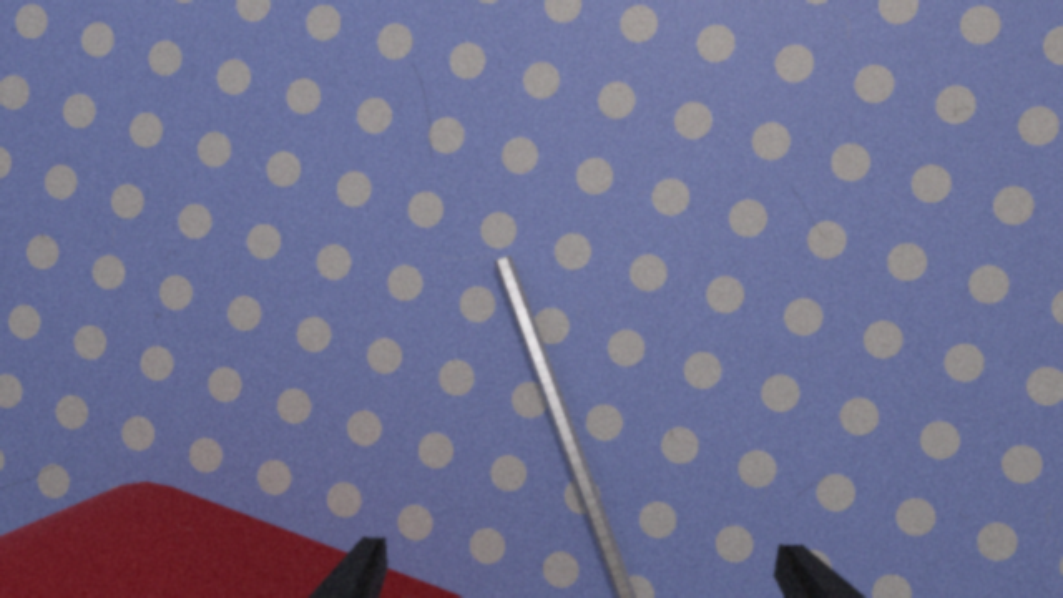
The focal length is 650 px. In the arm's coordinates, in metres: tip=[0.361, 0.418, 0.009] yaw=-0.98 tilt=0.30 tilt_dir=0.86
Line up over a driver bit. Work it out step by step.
Driver bit: at (565, 427)
Where the gripper would land: (582, 501)
Gap right in the picture: about -0.004 m
Gap up in the picture: about 0.017 m
Picture right, in the arm's axes = (cos(yaw), sin(yaw)) = (cos(-0.98), sin(-0.98)) = (0.557, -0.830)
Picture up, in the arm's axes = (-sin(yaw), cos(yaw)) = (0.830, 0.557)
Move = gap right * picture right + gap up * picture up = -0.004 * (0.557, -0.830) + 0.017 * (0.830, 0.557) = (0.012, 0.013) m
New position = tip + move = (0.361, 0.418) + (0.012, 0.013) = (0.373, 0.431) m
Distance to move = sqrt(0.012^2 + 0.013^2) = 0.018 m
Already lined up (within 0.02 m)? 0.018 < 0.02, so yes
